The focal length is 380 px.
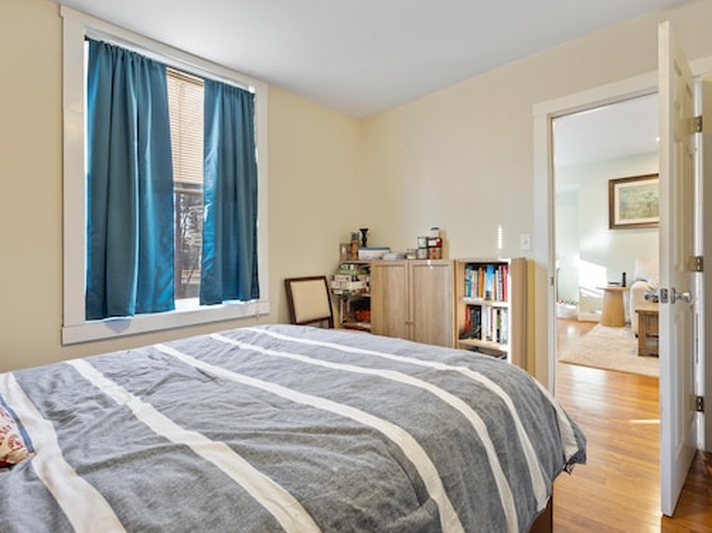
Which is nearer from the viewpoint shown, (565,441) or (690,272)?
(565,441)

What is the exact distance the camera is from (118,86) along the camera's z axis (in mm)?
2364

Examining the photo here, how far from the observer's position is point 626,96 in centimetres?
220

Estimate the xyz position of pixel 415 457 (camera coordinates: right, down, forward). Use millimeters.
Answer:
(128, 402, 792)

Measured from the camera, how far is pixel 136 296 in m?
2.45

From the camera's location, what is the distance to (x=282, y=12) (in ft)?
7.10

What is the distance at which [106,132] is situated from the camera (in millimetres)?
2313

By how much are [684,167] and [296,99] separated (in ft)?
9.17

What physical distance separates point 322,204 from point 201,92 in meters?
1.25

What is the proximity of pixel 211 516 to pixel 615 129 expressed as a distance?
5341 millimetres

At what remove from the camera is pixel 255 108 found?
3.03 m

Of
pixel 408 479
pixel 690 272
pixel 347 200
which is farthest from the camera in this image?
pixel 347 200

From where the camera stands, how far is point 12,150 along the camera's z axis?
206cm

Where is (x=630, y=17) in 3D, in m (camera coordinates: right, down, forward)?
(1.64, -1.48, 2.15)

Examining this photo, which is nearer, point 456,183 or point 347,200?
point 456,183

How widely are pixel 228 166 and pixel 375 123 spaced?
154 centimetres

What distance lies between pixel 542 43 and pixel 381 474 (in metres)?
2.80

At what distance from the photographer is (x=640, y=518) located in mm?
1520

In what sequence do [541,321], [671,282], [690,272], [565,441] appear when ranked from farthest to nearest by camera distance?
[541,321] > [690,272] > [671,282] > [565,441]

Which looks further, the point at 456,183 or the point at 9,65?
the point at 456,183

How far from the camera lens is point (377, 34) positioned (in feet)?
7.78

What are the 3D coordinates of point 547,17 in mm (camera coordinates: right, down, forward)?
(1127, -1461, 2153)

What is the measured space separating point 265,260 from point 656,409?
3068 mm
